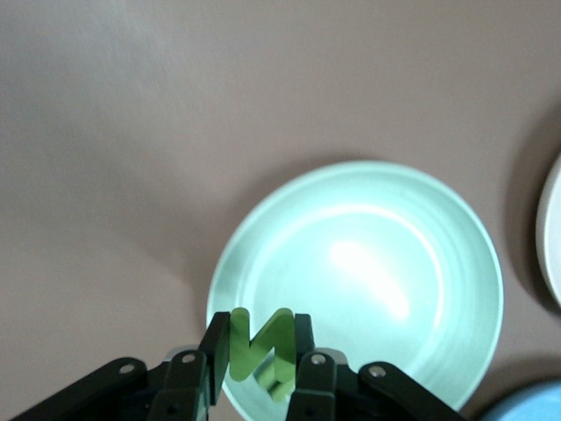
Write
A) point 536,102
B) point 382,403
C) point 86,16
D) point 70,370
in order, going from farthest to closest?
point 536,102 > point 70,370 > point 86,16 > point 382,403

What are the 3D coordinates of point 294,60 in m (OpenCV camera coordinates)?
(0.007, -0.100, 0.221)

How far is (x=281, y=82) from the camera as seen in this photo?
0.221 metres

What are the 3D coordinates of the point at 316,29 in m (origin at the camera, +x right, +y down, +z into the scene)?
(0.022, -0.121, 0.220)

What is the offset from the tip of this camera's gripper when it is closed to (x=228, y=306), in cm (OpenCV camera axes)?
(-2.4, -0.4, 5.0)

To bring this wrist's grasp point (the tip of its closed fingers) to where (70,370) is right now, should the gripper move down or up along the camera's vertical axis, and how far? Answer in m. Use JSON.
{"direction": "down", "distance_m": 0.042}

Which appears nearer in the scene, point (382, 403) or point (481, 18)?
point (382, 403)

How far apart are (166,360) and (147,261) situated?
0.106 meters

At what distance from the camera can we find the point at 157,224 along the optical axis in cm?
22.1

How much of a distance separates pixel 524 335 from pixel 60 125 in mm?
366

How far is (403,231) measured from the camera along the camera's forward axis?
0.234 m

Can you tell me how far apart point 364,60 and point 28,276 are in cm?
25.9

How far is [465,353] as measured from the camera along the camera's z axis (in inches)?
9.47

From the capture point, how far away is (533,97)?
24.5 cm

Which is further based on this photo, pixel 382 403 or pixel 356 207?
pixel 356 207

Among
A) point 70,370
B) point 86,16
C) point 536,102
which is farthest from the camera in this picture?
point 536,102

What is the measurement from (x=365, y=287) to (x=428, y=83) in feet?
0.486

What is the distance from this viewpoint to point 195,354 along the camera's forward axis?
0.123 meters

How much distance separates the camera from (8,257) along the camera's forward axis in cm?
21.1

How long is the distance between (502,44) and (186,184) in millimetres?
241

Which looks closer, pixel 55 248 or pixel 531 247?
pixel 55 248

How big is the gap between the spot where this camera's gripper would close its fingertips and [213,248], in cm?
8.3

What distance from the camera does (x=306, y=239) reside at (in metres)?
0.229

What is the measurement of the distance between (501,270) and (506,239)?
0.024 metres

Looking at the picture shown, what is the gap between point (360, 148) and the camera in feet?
0.764

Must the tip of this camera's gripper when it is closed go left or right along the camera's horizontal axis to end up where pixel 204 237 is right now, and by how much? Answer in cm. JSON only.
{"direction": "left", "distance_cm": 4.2}

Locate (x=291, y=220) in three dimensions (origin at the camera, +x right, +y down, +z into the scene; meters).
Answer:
(0.005, 0.004, 0.224)
